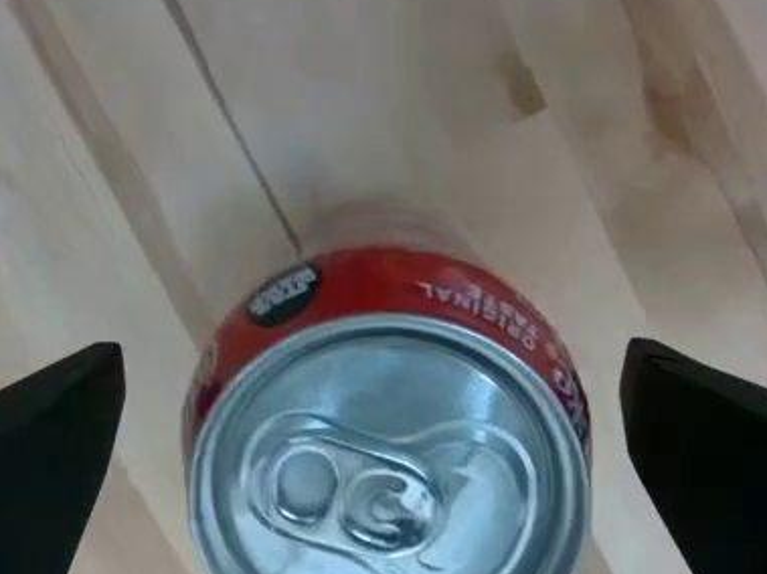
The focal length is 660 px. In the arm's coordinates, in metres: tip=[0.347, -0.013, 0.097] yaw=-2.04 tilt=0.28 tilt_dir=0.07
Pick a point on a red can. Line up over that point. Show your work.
Red can: pixel (383, 482)
Going straight down, the gripper lands at: (380, 378)
Gap right in the image ≈ 0.001 m
Gap up in the image ≈ -0.007 m
Image right, in the arm's axes = (cos(yaw), sin(yaw)) = (cos(-2.04), sin(-2.04)) = (-0.452, -0.892)
Image up, in the arm's axes = (-sin(yaw), cos(yaw)) = (0.892, -0.452)
Move = gap right × image right + gap up × image up = 0.001 × (-0.452, -0.892) + (-0.007) × (0.892, -0.452) = (-0.007, 0.002) m
Target = tip + move = (0.347, -0.013) + (-0.007, 0.002) = (0.340, -0.011) m
Length of the move = √((-0.007)² + 0.002²) = 0.007 m
Lined up to begin with (within 0.02 m)? 0.007 < 0.02, so yes
